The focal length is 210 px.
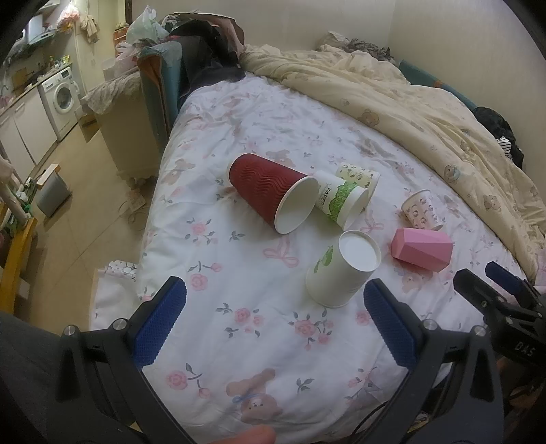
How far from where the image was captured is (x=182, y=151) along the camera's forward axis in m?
0.369

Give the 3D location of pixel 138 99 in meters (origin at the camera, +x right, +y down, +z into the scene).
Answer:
(-0.468, -0.412, 0.525)

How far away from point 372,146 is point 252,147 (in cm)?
31.5

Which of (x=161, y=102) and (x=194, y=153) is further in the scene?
(x=161, y=102)

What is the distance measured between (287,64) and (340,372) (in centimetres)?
92.9

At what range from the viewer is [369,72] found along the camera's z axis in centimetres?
85.7

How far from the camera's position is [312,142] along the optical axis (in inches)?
18.26

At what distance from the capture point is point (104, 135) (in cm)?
62.6

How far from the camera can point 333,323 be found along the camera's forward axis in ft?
0.733

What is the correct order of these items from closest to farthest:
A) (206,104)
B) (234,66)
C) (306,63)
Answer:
(206,104), (306,63), (234,66)

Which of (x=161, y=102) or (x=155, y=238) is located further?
(x=161, y=102)

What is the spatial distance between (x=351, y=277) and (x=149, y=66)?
0.579 metres

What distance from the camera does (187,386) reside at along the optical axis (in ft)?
0.469

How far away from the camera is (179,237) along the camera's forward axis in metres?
0.257

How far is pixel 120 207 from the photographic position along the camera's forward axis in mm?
850

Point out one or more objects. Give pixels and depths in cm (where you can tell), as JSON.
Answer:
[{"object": "dark red ribbed paper cup", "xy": [270, 191], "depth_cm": 25.9}, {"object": "pale yellow patterned cup", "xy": [358, 174], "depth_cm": 32.0}, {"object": "floral white bedsheet", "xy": [239, 260], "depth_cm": 25.9}, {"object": "pink faceted cup", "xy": [423, 249], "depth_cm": 25.5}, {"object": "pink-printed paper cup", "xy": [421, 210], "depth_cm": 30.4}, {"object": "green band", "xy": [341, 200]}]

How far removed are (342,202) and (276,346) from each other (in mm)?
202

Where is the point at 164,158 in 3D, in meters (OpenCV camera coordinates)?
(-0.237, -0.130, 0.397)
